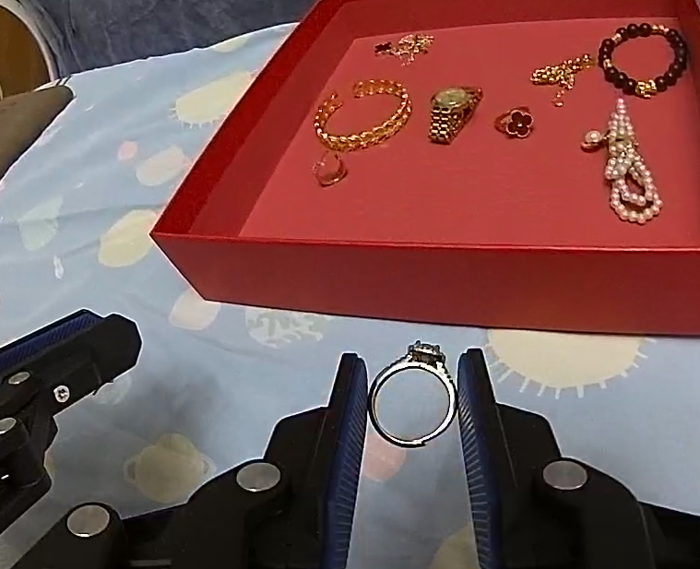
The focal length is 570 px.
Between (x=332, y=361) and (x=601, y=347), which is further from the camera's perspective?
(x=332, y=361)

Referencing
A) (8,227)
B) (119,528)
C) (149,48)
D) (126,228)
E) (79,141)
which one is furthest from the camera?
(149,48)

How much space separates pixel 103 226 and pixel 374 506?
0.257m

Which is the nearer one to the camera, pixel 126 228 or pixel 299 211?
pixel 299 211

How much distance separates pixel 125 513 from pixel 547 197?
232 millimetres

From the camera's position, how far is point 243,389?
0.236 meters

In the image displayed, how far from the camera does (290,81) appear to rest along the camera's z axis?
0.329m

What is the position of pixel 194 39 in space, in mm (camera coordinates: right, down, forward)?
(-302, -449, 967)

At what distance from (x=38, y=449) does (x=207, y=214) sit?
17.2 cm

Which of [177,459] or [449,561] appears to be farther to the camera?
[177,459]

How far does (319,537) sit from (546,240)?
0.606 ft

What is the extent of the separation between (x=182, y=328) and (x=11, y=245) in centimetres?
21.0

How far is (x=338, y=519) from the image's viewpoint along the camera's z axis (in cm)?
8.4

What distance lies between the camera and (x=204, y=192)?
0.272 m

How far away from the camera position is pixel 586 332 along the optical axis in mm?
200

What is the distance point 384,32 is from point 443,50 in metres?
0.058

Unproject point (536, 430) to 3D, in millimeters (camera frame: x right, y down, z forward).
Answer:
(32, 26, 94)

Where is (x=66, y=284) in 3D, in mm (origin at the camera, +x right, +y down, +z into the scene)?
(-177, 4, 324)

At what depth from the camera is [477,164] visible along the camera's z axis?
10.70 inches

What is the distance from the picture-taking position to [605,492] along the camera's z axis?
0.241 feet

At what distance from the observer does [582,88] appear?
279 millimetres

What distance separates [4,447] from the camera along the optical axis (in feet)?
0.346

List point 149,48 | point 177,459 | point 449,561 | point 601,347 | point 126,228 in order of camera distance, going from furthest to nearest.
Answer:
point 149,48 → point 126,228 → point 177,459 → point 601,347 → point 449,561
